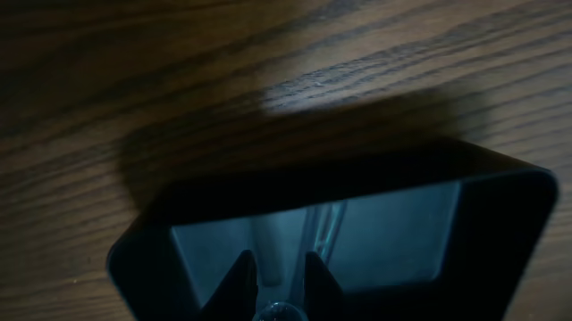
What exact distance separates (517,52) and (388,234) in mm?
113

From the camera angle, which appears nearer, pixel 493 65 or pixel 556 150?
pixel 493 65

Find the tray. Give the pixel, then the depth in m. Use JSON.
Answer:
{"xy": [513, 233], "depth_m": 0.138}

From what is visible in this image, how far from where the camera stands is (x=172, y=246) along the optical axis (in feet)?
0.496

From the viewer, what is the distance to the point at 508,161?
11.6cm

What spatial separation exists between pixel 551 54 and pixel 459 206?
0.283 ft

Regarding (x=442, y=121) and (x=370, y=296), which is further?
(x=370, y=296)

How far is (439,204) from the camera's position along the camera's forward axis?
166 millimetres

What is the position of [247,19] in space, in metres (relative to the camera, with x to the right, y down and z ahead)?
(-0.013, -0.055, 0.111)

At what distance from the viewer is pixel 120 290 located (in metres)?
0.105

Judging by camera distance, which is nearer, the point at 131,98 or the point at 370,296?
the point at 131,98

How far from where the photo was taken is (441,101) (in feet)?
0.460

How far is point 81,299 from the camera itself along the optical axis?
16.9 centimetres

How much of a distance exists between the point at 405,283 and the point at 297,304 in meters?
0.075

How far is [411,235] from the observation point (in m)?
0.175

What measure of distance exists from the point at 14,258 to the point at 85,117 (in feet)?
0.307

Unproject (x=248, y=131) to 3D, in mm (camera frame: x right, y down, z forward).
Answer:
(-15, -14, 134)

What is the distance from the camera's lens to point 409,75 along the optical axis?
0.132 meters

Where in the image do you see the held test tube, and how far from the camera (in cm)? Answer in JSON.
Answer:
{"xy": [266, 250], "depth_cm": 16.2}
